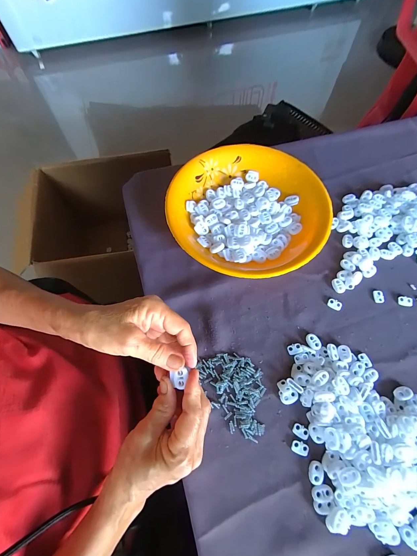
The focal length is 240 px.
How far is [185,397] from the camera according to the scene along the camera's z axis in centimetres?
21.4

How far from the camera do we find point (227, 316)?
0.331 meters

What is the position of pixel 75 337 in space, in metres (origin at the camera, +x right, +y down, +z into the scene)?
(-0.120, 0.055, 0.214)

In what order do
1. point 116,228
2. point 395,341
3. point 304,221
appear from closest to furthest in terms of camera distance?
point 395,341, point 304,221, point 116,228

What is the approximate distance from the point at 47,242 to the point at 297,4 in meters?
2.337

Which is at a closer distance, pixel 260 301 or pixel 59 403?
pixel 59 403

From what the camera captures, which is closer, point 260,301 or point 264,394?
point 264,394

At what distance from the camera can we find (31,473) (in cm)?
20.6

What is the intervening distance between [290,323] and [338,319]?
6.8 centimetres

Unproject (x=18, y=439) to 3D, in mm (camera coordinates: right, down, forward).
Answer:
(-172, 148, 207)

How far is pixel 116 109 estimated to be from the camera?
2.192 m

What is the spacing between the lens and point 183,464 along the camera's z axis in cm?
18.7

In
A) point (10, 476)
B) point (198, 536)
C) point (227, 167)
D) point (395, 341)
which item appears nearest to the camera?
point (10, 476)

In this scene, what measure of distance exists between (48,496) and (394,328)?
1.474 ft

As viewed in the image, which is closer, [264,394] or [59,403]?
[59,403]

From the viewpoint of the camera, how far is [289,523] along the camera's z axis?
0.234 meters

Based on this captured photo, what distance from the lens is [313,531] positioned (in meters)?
0.232

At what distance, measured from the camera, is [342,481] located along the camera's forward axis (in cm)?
23.7

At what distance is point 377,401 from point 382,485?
8.2 cm

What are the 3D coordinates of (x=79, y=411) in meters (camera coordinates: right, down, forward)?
(-0.145, 0.151, 0.259)

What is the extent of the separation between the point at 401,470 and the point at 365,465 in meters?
0.039

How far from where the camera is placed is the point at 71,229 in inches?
50.69

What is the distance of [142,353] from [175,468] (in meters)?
0.098
